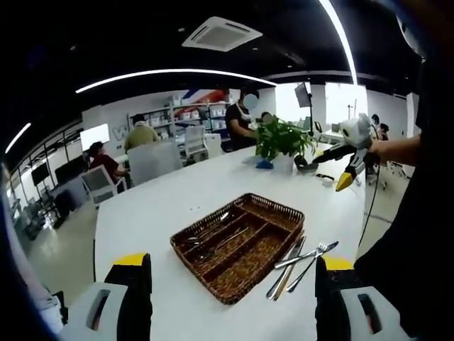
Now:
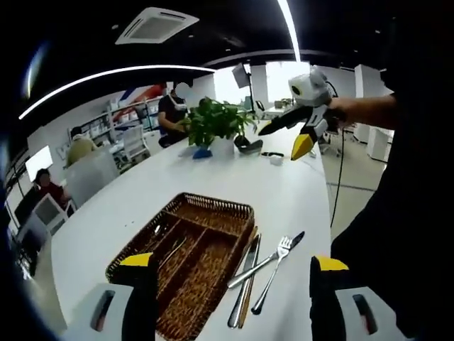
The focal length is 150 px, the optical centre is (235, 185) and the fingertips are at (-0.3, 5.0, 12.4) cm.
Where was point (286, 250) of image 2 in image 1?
[322, 252]
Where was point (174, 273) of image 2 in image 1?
[235, 250]
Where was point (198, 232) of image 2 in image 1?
[260, 224]
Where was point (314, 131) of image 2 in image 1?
[355, 171]
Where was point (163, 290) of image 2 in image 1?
[223, 260]
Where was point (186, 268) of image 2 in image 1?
[245, 249]
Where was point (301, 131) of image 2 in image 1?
[346, 169]
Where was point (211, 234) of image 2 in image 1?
[270, 227]
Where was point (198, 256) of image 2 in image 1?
[256, 242]
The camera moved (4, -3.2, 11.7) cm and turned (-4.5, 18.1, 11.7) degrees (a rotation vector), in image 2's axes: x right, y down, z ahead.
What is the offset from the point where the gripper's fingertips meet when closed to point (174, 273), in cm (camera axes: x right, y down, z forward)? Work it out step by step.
Same point in image 1: (235, 250)
Lens distortion: too large to triangulate
Depth ≈ 24.1 cm
Right of the camera ≈ -12.0 cm
Down from the camera ≈ 17.4 cm
From the fingertips = (right, down, depth) − fingertips = (-12.0, 17.4, 24.1) − (-0.3, 5.0, 12.4) = (-11.7, 12.4, 11.7) cm
Between the fingers? no
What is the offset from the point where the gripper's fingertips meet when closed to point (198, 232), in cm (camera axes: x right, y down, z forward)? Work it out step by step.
Same point in image 1: (260, 224)
Lens distortion: too large to triangulate
Depth ≈ 35.8 cm
Right of the camera ≈ -9.3 cm
Down from the camera ≈ 11.9 cm
From the fingertips = (right, down, depth) − fingertips = (-9.3, 11.9, 35.8) − (-0.3, 5.0, 12.4) = (-9.0, 6.9, 23.4) cm
Between the fingers? no
